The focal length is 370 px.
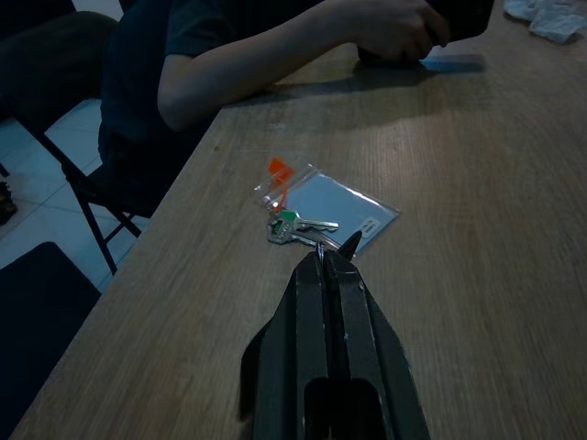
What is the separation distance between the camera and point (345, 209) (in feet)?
1.028

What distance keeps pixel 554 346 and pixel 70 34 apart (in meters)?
1.088

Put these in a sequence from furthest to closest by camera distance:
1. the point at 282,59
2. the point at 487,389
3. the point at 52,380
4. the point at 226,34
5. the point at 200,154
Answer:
the point at 226,34
the point at 282,59
the point at 200,154
the point at 52,380
the point at 487,389

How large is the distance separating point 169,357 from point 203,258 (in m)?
0.081

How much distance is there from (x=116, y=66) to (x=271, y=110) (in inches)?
19.07

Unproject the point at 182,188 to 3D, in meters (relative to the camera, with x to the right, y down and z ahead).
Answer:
(-0.108, -0.035, 0.362)

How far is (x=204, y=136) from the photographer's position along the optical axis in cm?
43.2

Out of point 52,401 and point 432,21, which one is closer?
point 52,401

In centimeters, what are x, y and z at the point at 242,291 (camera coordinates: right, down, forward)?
(-3.5, 4.9, 26.4)

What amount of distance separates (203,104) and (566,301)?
43.0cm

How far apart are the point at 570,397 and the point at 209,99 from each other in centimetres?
45.3

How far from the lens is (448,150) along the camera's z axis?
0.360 m

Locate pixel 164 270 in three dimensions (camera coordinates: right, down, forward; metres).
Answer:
(-0.099, 0.036, 0.286)

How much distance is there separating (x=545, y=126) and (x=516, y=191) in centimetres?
11.8

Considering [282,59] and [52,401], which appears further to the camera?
[282,59]

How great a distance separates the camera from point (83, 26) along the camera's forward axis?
904 millimetres

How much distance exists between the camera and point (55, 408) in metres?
0.218

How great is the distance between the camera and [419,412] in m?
0.063

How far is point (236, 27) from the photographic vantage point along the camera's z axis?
0.547 metres

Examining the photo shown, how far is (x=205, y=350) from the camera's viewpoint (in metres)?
0.234

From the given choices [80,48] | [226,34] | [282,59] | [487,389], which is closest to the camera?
[487,389]

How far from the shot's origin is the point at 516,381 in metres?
0.200
